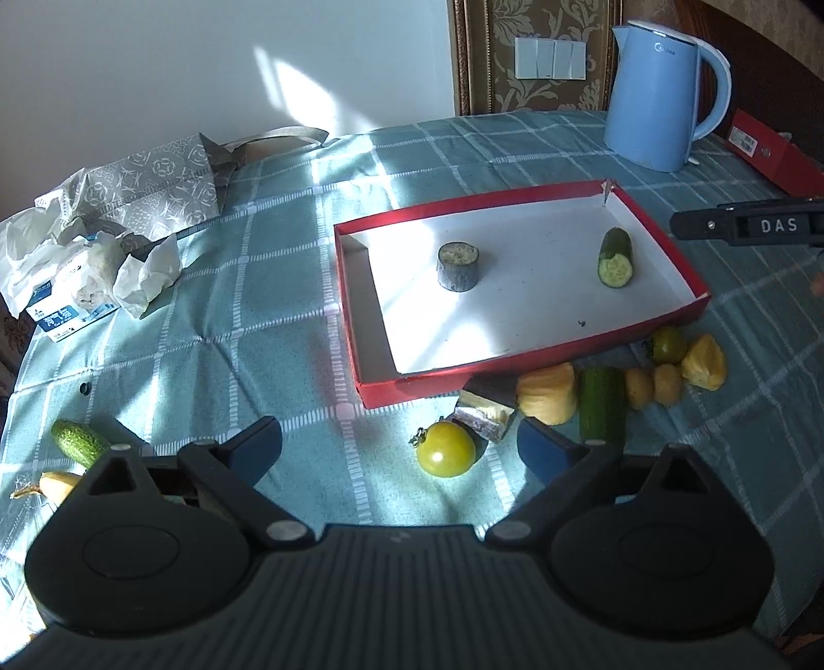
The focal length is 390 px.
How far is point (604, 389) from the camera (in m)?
0.23
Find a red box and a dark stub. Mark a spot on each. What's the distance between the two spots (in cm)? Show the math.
Red box: at (520, 199), depth ~ 37.4 cm
Dark stub: at (457, 267), depth ~ 30.3 cm
Difference across the image ~ 11.8 cm
Depth difference = 37.4 - 30.3 = 7.1 cm
Distance = sqrt(difference across the image**2 + depth difference**2) = sqrt(11.8**2 + 7.1**2) = 13.8 cm
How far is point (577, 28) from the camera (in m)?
0.54
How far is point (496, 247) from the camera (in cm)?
35.9
